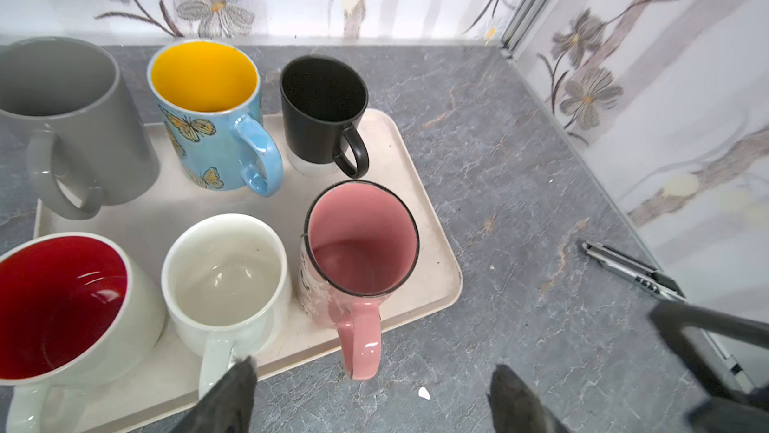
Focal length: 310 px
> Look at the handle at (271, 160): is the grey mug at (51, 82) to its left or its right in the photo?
left
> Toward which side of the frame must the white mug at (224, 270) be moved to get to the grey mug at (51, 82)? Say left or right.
left
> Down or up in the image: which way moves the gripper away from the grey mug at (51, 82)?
down
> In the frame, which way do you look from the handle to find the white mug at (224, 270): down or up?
down
